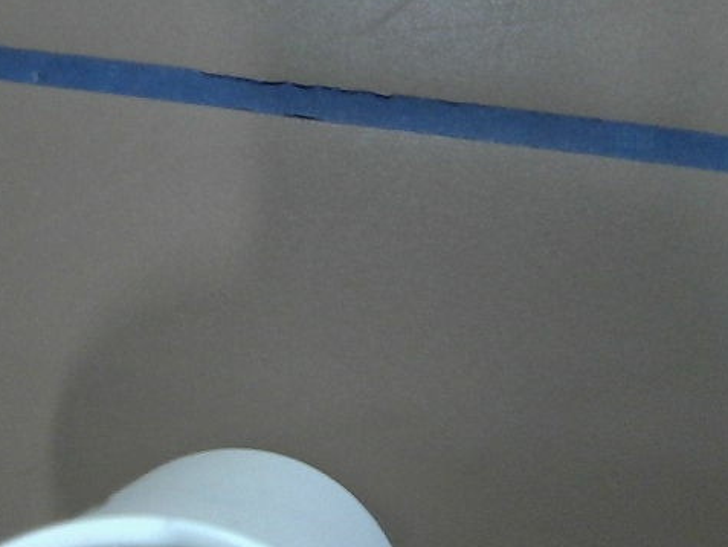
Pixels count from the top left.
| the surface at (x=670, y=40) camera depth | 191 mm |
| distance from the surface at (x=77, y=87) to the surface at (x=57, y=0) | 26 mm |
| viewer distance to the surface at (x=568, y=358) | 187 mm |
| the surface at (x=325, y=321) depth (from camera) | 188 mm |
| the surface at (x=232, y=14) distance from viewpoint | 193 mm |
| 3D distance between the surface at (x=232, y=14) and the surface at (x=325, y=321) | 89 mm |
